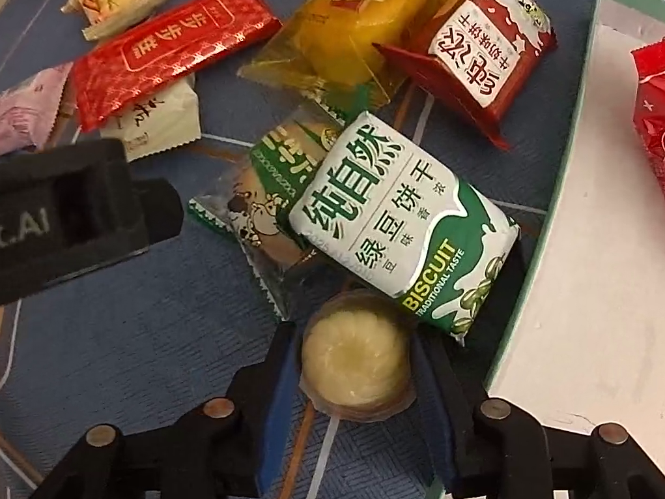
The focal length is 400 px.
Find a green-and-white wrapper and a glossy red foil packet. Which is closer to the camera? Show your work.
Green-and-white wrapper: pixel (382, 207), depth ≈ 11.0 cm
Glossy red foil packet: pixel (215, 25), depth ≈ 17.7 cm
Compare the depths: 11.0 < 17.7
Answer: green-and-white wrapper
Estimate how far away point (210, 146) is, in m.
0.177
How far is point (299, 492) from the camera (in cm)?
12.4
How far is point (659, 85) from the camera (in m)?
0.095
